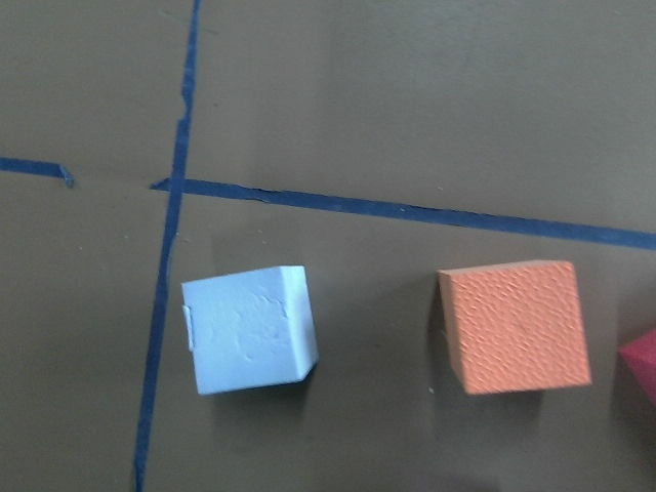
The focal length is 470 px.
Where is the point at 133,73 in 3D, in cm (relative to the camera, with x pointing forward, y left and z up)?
(33.5, 13.8, 12.1)

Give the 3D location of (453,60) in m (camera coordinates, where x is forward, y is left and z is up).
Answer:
(0.304, -0.080, 0.118)

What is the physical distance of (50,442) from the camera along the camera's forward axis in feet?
1.103

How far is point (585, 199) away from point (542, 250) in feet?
0.133

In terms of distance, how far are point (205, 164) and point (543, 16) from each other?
0.238 m

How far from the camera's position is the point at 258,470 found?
1.034ft

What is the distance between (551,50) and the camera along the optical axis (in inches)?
11.64

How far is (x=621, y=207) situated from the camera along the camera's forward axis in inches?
11.33

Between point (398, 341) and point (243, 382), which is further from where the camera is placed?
point (398, 341)

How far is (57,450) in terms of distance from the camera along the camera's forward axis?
335mm

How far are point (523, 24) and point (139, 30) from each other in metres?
0.259

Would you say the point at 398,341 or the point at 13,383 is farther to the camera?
the point at 13,383

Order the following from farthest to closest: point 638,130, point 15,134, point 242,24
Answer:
point 15,134 → point 242,24 → point 638,130

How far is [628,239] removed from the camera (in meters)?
0.287

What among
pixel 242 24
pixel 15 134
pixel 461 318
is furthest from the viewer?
pixel 15 134

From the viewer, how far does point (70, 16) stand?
34.3 centimetres

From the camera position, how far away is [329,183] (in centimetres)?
31.3

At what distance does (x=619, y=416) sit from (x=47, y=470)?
0.384 metres

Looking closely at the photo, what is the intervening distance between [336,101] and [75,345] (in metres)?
0.250

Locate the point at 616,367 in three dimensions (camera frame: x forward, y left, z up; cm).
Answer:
(28.6, -17.4, -7.4)

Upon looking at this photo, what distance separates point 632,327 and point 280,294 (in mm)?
213

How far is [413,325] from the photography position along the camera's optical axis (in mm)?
304
